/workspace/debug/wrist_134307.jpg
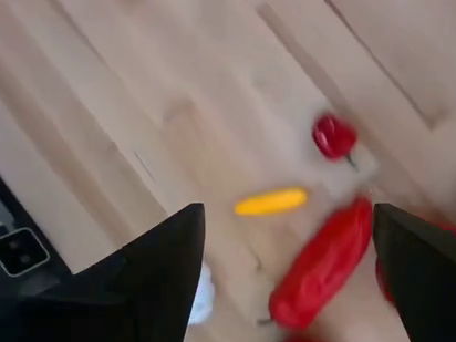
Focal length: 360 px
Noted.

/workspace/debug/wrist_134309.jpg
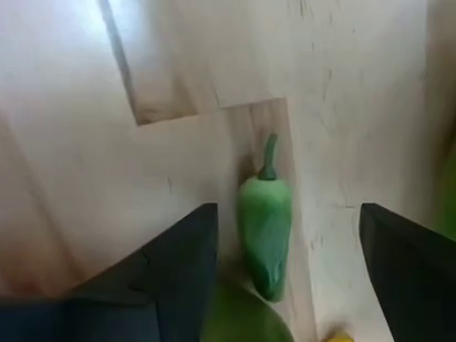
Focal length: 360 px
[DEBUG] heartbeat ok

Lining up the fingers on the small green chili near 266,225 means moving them 1.0 cm left and 0.0 cm down.
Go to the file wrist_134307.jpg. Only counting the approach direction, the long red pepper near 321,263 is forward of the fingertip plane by 12.7 cm.
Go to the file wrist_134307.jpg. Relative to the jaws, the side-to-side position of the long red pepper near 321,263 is 3.3 cm right.
